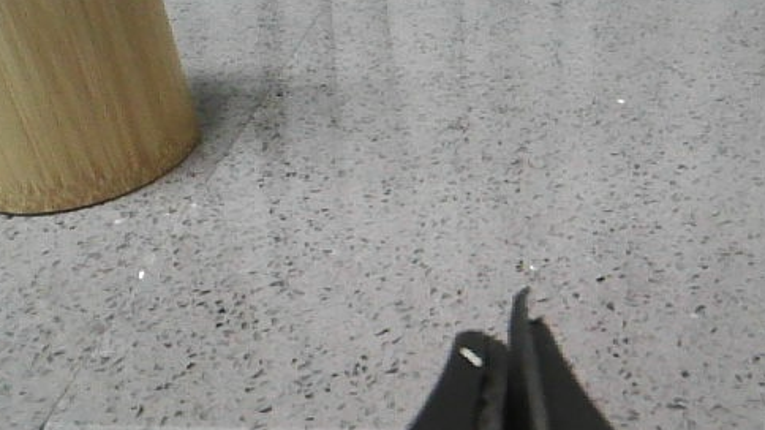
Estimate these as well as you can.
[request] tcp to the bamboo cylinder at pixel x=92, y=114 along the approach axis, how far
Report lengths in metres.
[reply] Ignoring sideways offset, the bamboo cylinder at pixel x=92, y=114 is ahead of the fingertips along the gripper's pointing direction by 0.143 metres.
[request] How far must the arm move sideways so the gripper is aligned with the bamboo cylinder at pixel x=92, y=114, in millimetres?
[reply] The left/right gap between the gripper fingers and the bamboo cylinder at pixel x=92, y=114 measures 131 millimetres to the left.
